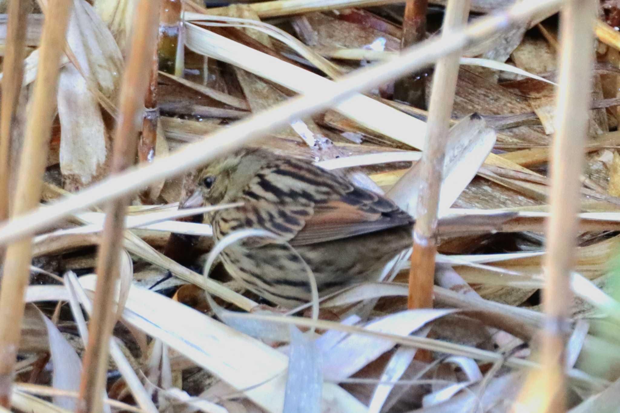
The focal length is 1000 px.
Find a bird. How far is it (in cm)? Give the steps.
Position in the image: (301, 224)
Endpoints: (193, 192), (400, 252)
Size in the image = √((400 - 193)² + (252 - 192)²) = 216 px
Physical size ≈ 10.4 cm
Distance = focal length × physical size / size in the image = 1000 × 10.4 / 216 = 48.1 cm
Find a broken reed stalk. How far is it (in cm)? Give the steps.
Position in the image: (150, 122)
Endpoints: (145, 202), (160, 22)
Size in the image = √((160 - 145)² + (202 - 22)²) = 181 px
Physical size ≈ 9.4 cm
Distance = focal length × physical size / size in the image = 1000 × 9.4 / 181 = 51.9 cm
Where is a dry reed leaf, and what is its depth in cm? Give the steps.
Position in the image: (306, 84)
Endpoints: (187, 32), (421, 134)
Size in the image = √((421 - 187)² + (134 - 32)²) = 255 px
Physical size ≈ 13.6 cm
Distance = focal length × physical size / size in the image = 1000 × 13.6 / 255 = 53.3 cm
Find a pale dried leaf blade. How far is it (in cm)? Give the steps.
Position in the image: (373, 346)
Endpoints: (324, 372), (454, 310)
Size in the image = √((454 - 324)² + (372 - 310)²) = 144 px
Physical size ≈ 5.8 cm
Distance = focal length × physical size / size in the image = 1000 × 5.8 / 144 = 40.3 cm
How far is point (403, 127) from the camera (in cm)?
52.3
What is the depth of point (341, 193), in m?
0.483
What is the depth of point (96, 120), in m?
0.551
